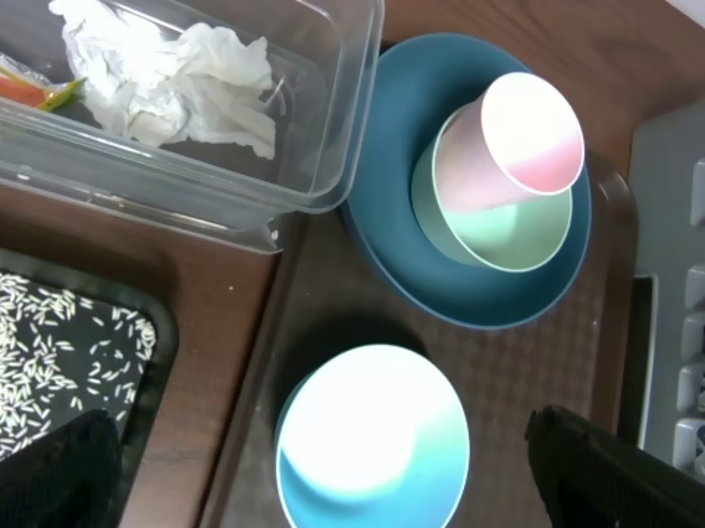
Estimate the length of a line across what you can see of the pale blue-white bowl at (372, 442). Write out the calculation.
Real size: about 11.6 cm
Edges: (278, 435), (469, 435)
Size in the image = 469 - 278 = 191 px
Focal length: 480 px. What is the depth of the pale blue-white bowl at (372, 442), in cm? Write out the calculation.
Distance from the camera = focal length * real size / size in the image = 480 * 11.6 / 191 = 29.2 cm
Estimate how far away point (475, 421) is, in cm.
34.5
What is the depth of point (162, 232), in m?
0.28
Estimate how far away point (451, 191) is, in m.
0.32
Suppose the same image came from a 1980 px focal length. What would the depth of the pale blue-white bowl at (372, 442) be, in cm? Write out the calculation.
Distance from the camera = focal length * real size / size in the image = 1980 * 11.6 / 191 = 120.3 cm
